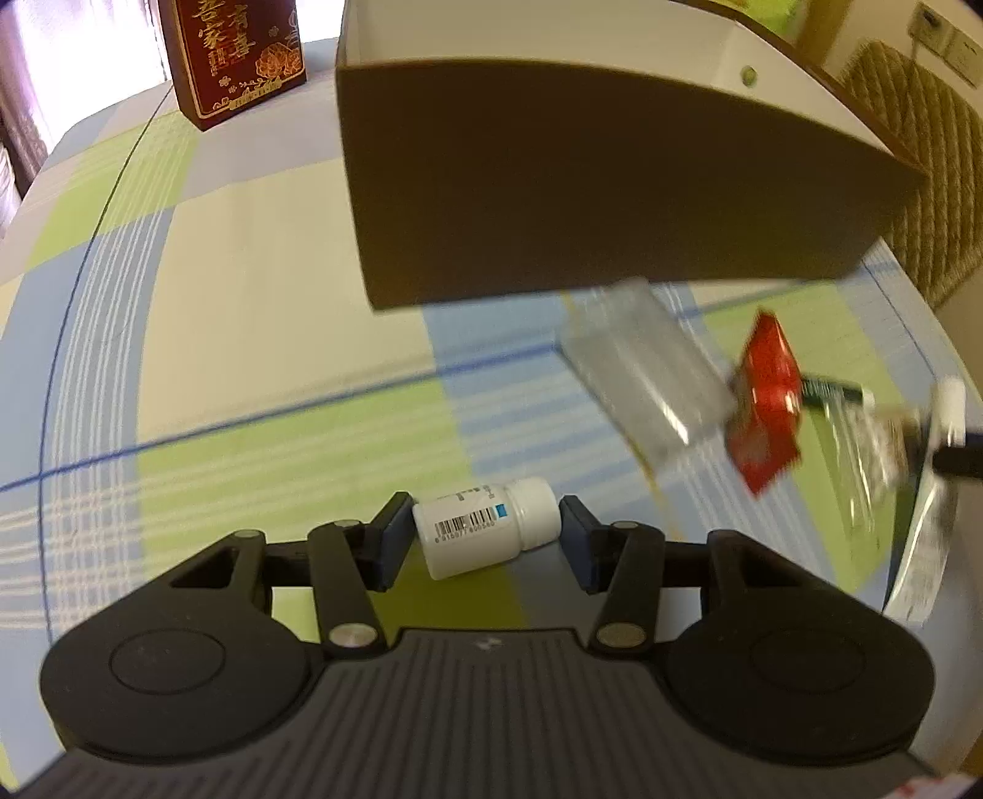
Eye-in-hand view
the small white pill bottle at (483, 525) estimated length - 0.045 meters
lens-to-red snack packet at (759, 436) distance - 0.161 meters
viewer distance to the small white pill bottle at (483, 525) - 0.138 meters
